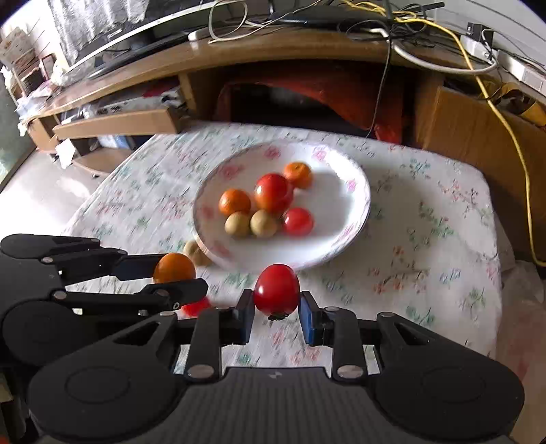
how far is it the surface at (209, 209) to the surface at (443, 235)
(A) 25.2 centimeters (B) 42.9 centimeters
A
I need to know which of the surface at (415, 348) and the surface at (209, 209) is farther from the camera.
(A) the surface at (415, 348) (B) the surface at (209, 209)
B
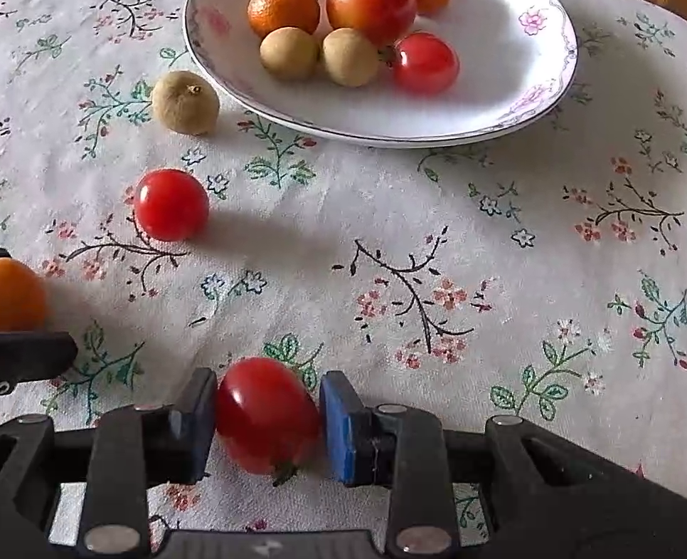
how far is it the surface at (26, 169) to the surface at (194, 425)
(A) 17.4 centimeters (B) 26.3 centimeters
A
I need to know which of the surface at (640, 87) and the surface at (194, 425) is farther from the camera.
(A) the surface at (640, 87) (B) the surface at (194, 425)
A
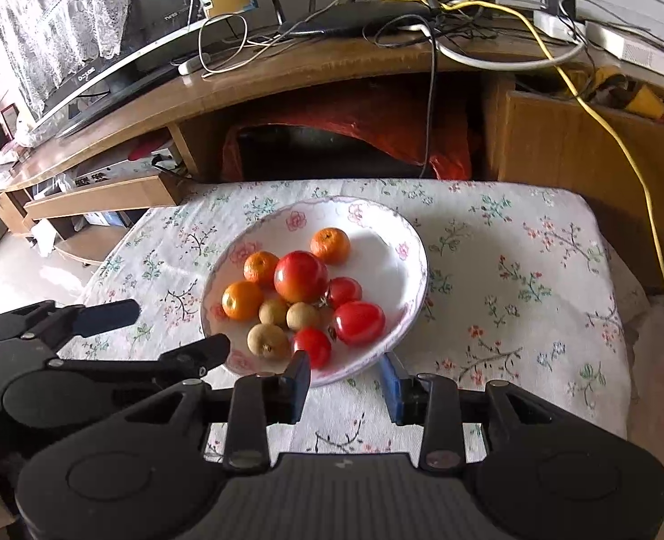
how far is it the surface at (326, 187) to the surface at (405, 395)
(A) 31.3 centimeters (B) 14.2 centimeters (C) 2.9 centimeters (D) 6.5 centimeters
A
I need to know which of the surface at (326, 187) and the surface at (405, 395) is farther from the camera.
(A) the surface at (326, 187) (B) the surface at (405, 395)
A
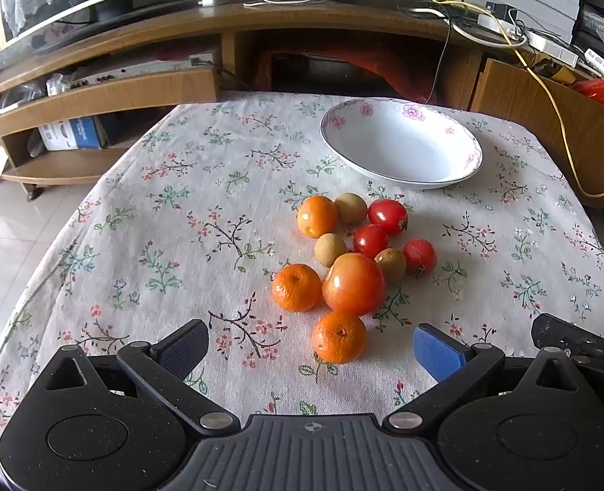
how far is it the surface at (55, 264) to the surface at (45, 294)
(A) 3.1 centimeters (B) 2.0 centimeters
A
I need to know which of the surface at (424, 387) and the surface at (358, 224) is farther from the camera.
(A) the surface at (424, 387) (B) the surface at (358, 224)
B
